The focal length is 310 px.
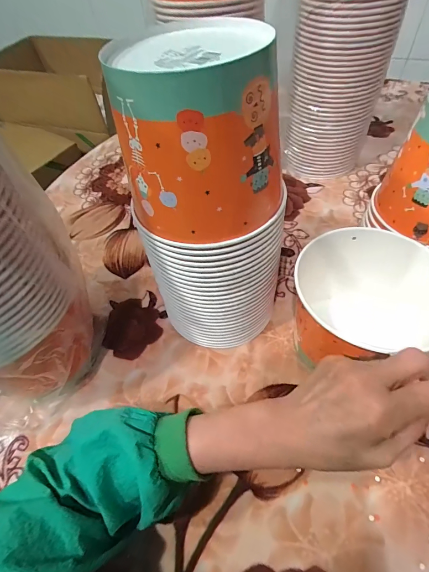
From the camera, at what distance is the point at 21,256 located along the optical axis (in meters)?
0.263

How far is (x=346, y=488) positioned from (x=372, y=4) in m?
0.630

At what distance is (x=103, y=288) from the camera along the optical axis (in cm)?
49.0

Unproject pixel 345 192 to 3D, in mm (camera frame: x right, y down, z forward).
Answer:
(264, -188, 623)

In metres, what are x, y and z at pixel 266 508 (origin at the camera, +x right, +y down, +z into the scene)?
(0.053, 0.229, 0.319)

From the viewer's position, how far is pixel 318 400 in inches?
9.47

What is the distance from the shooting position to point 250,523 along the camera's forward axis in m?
0.312

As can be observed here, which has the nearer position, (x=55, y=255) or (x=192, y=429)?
(x=192, y=429)

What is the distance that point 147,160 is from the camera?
23.6 centimetres

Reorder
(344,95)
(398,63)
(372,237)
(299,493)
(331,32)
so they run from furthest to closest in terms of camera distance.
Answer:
(398,63) > (344,95) > (331,32) > (372,237) > (299,493)

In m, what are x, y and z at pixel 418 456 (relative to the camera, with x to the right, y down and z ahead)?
(0.223, 0.186, 0.338)

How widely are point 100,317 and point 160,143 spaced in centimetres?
30.0

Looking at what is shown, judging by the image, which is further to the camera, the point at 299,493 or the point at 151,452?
the point at 299,493

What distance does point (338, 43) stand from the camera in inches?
18.75

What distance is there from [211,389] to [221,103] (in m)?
0.320

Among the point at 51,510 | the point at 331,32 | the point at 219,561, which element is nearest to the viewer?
the point at 51,510

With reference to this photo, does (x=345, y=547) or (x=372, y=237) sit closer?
(x=345, y=547)

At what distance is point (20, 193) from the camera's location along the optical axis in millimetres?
269

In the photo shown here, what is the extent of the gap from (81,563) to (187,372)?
0.703ft

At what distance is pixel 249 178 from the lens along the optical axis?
24.9 cm

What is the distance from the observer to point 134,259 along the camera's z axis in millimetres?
548

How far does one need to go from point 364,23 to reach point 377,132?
0.338 metres

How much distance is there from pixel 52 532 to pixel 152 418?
0.349ft
